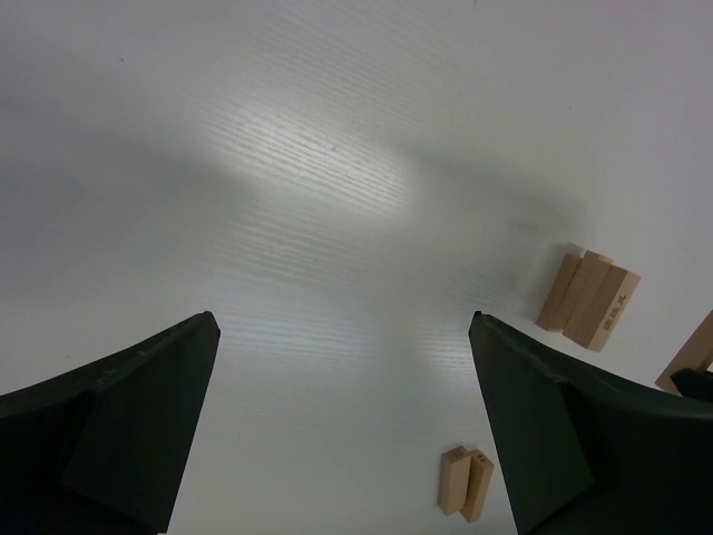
### At what distance from the camera does the surface at (37, 206) appear? Tell me briefly.
The surface at (37, 206) sits about 20.7 cm away.

### Give me the range from the camera to the surface at (625, 278). Tell me briefly.
Looks like 36.1 cm.

### depth from camera for the surface at (598, 78)
Tell me briefly.
That's 34.3 cm.

### What's the depth of the surface at (3, 404) in this frame? Tell me briefly.
It's 7.5 cm away.

